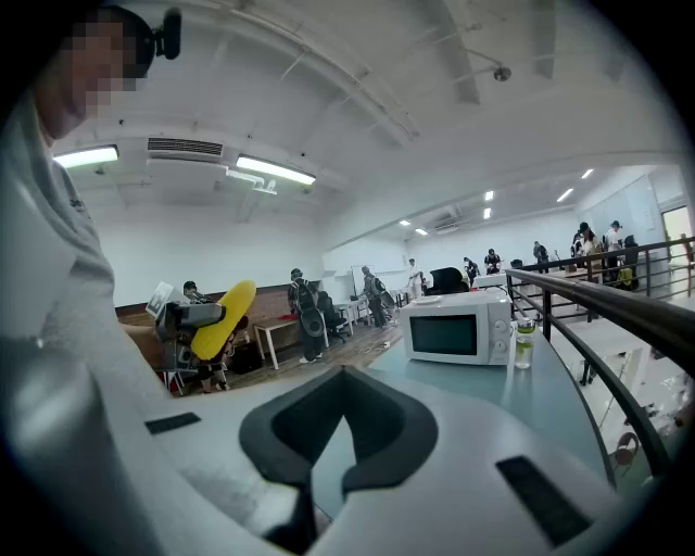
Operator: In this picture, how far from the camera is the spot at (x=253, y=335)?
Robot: 276 centimeters.
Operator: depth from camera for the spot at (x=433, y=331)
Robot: 59 centimeters.
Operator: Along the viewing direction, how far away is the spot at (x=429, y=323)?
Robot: 60 centimeters.
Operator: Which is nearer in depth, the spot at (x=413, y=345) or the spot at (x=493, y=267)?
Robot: The spot at (x=413, y=345).
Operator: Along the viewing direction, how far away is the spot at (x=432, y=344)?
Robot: 60 centimeters.
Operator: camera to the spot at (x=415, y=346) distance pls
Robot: 65 centimeters.
